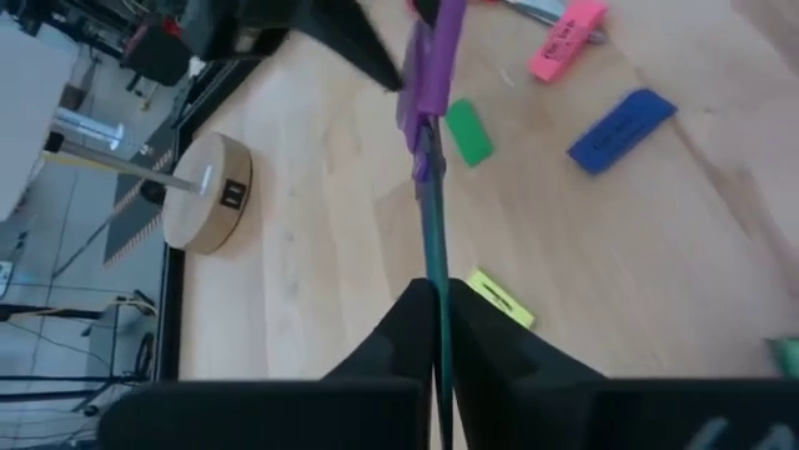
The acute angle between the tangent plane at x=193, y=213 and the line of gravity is 88°.
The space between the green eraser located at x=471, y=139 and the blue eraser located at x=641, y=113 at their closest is 5.2cm.
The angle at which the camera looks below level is 48°.
